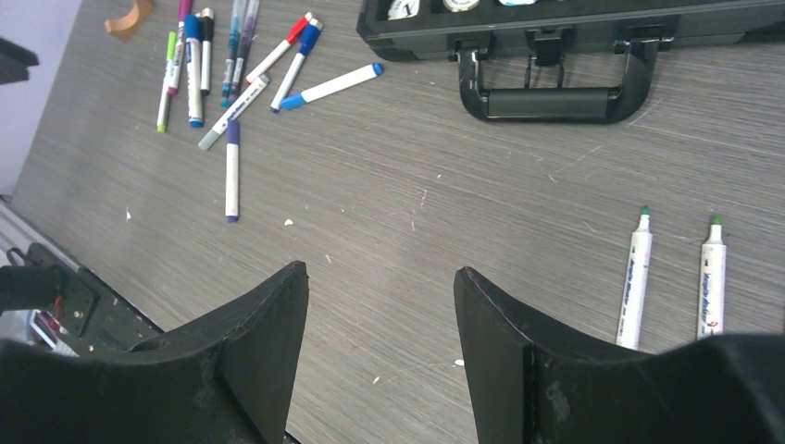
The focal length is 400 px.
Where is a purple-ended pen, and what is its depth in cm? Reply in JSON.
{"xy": [232, 129], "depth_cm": 47.2}
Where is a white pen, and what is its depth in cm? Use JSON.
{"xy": [260, 83], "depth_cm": 46.0}
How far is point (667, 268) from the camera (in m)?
0.282
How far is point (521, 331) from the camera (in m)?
0.084
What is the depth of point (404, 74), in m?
0.391
